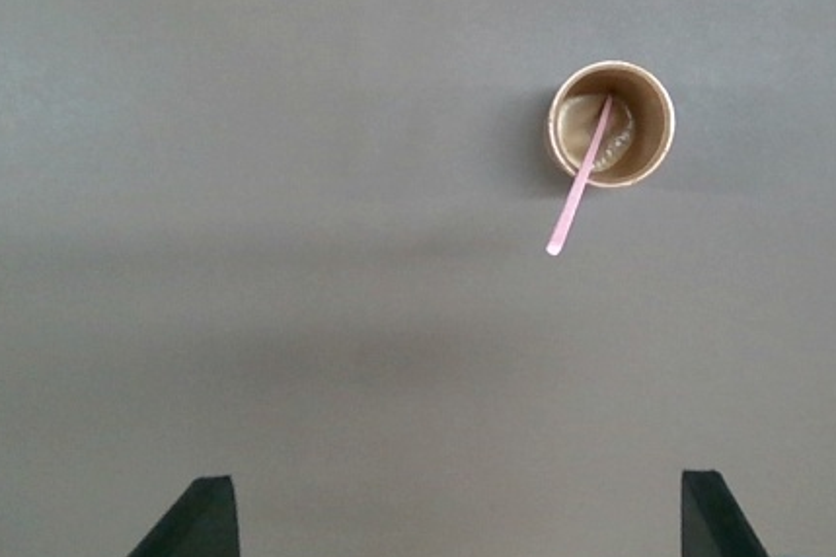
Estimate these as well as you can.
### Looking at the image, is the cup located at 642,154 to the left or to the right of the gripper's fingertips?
Right

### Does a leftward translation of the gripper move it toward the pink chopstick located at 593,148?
Nope

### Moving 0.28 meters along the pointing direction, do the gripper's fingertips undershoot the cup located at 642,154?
Yep

